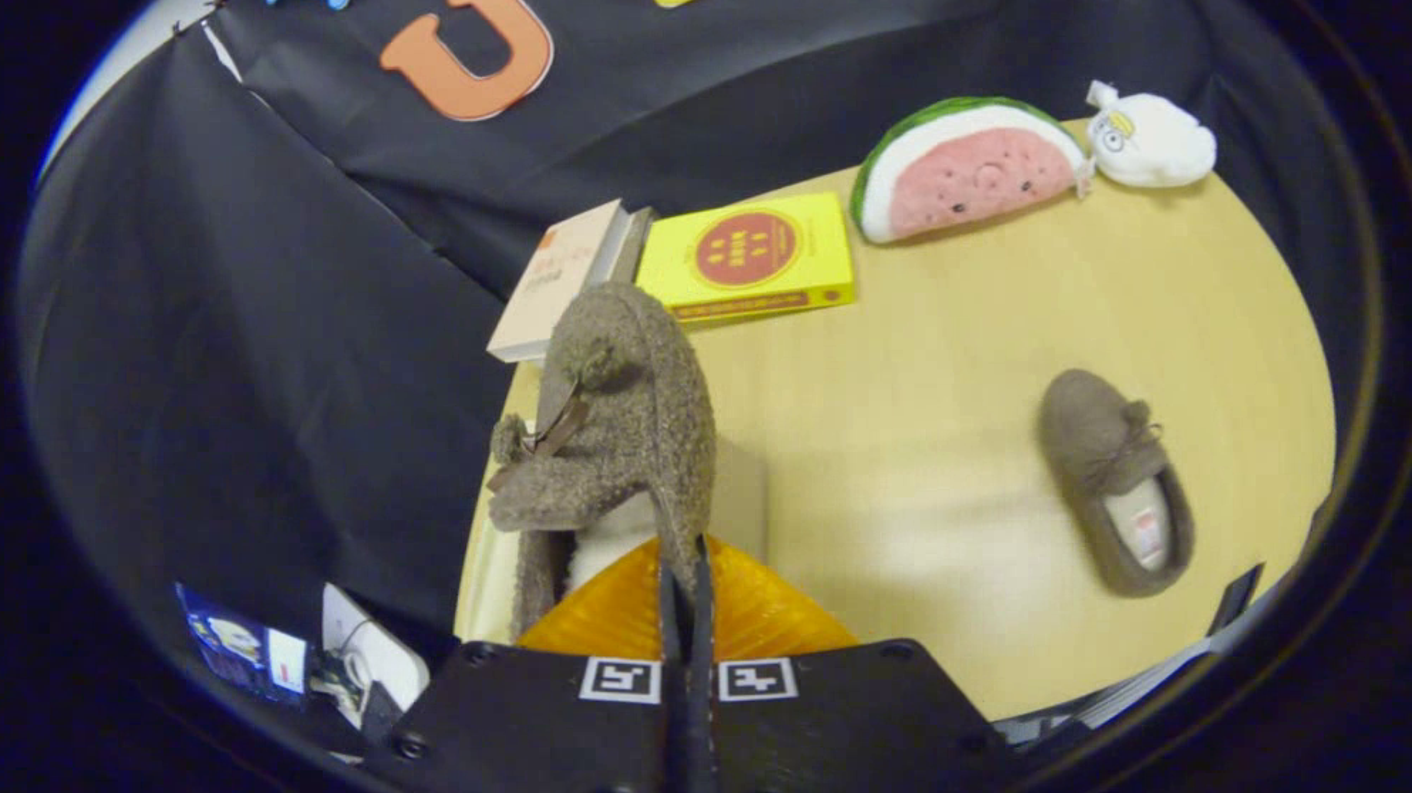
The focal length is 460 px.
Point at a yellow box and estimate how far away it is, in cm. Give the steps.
Position in the image: (752, 257)
Endpoints: (638, 273), (849, 246)
Span in pixels = √((849 - 638)² + (273 - 246)²) = 213 px
True span ≈ 26.2 cm
Depth = focal length × true span / span in pixels = 460 × 26.2 / 213 = 56.6 cm
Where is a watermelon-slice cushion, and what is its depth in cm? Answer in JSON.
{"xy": [974, 158], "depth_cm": 39.2}
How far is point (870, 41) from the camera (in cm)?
52.2
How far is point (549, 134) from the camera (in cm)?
72.1
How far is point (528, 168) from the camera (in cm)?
78.0
